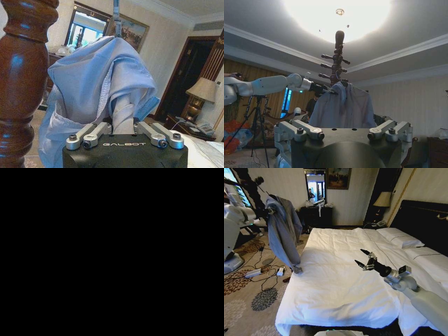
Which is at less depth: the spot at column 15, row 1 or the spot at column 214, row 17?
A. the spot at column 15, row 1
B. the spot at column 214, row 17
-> A
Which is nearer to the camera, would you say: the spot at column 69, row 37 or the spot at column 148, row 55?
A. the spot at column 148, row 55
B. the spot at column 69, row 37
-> B
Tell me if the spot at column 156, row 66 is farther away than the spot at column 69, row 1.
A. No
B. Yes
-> B
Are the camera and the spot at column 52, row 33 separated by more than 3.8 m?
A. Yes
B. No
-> B
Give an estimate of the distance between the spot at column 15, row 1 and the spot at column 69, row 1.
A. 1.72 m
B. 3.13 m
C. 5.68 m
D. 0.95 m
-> B
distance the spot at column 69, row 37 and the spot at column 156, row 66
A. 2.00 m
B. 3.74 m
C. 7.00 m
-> A
